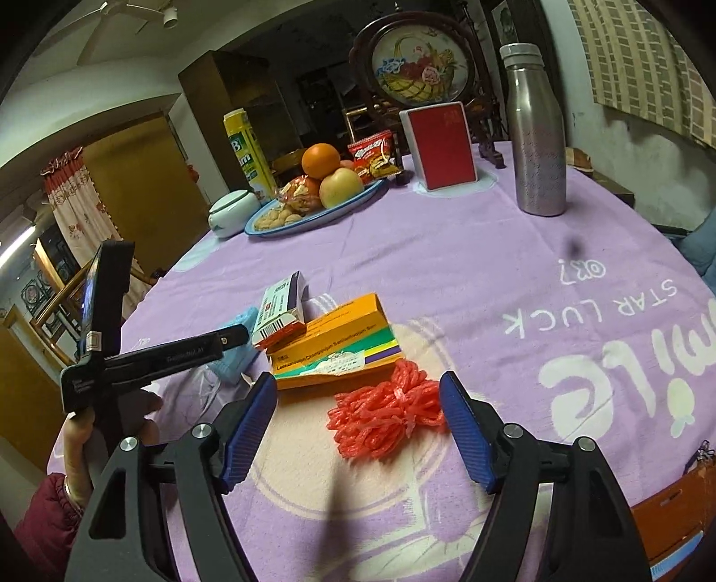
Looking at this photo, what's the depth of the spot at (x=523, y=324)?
That's 17.6 centimeters.
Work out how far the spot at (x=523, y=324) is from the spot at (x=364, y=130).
Around 392.4 centimeters.
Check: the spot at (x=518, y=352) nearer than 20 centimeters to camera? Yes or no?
Yes
